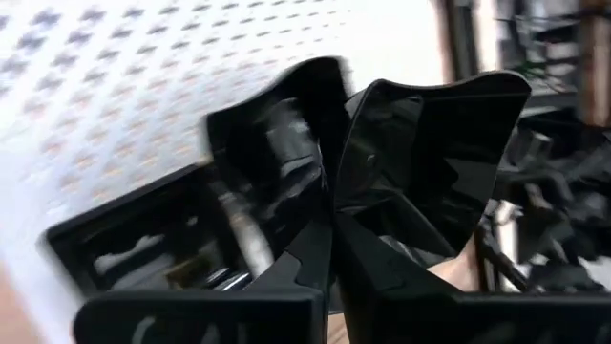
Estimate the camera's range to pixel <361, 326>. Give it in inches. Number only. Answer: 2.9
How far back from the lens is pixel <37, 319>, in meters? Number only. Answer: 0.137
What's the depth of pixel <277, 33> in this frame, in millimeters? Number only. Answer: 201
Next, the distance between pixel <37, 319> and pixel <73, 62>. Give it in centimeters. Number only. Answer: 11.6
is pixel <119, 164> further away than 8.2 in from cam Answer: no
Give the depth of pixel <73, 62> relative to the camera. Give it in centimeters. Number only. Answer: 13.7
